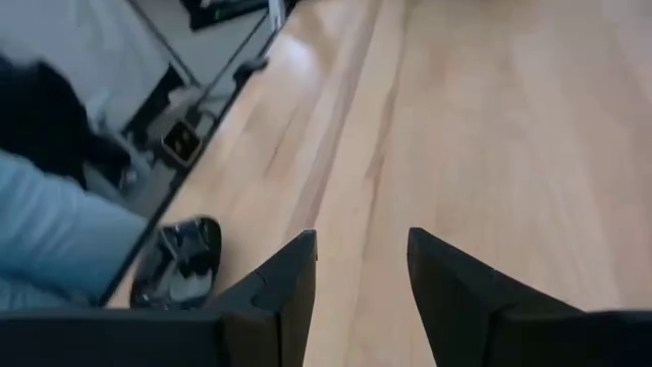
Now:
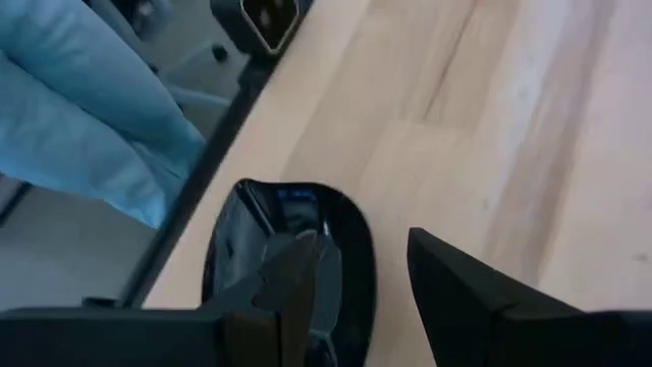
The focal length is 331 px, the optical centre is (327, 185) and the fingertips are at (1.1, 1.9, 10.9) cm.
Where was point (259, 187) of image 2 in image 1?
[172, 230]
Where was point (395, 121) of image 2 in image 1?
[249, 185]
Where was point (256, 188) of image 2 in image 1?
[171, 231]
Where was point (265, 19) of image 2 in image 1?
[178, 147]
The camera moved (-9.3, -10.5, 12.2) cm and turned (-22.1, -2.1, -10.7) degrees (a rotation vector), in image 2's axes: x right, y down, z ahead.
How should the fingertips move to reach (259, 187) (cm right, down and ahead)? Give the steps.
Match in image 1: (172, 230)
Lens distortion: small
Without the rotation = (172, 230) rotated by (22.1, 2.1, 10.7) degrees = (187, 72)
Disparity in y = 72 - 187 = -115 px
Pixels from centre = 72 - 185 = -113 px
Depth = (focal length * move down - pixels from centre * move ahead) / disparity = (331 * (-10.5) - (-113) * 12.2) / (-115) = (-3475.5 - (-1378.6)) / (-115) = -2096.9 / (-115) = 18.2 cm
Right of the camera = (x - centre x) * depth / focal length = (259 - 327) * 18.2 / 331 = -3.7 cm
Down from the camera = (y - centre y) * depth / focal length = (187 - 185) * 18.2 / 331 = 0.1 cm
From the fingertips = (right, down, depth) - fingertips = (-3.7, 0.1, 18.2) - (1.1, 1.9, 10.9) = (-4.8, -1.8, 7.3) cm
Would closing now pinch that exact spot? no
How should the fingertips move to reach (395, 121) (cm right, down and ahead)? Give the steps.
Match in image 1: (249, 185)
Lens distortion: small
Without the rotation = (249, 185) rotated by (22.1, 2.1, 10.7) degrees = (270, 37)
Disparity in x = 270 - 395 = -125 px
Pixels from centre = 270 - 327 = -57 px
Depth = (focal length * move right - pixels from centre * move ahead) / disparity = (331 * (-9.3) - (-57) * 12.2) / (-125) = (-3078.3 - (-695.4)) / (-125) = -2382.9 / (-125) = 19.1 cm
Right of the camera = (x - centre x) * depth / focal length = (395 - 327) * 19.1 / 331 = 3.9 cm
Down from the camera = (y - centre y) * depth / focal length = (121 - 185) * 19.1 / 331 = -3.7 cm
From the fingertips = (right, down, depth) - fingertips = (3.9, -3.7, 19.1) - (1.1, 1.9, 10.9) = (2.8, -5.6, 8.2) cm
Would closing now pinch that exact spot? no
